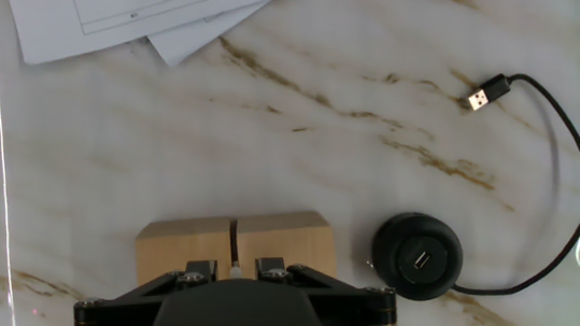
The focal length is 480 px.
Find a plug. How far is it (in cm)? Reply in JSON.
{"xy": [415, 244], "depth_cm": 34.0}
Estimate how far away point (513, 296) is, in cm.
36.1
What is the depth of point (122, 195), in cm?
36.0
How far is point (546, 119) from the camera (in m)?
0.361
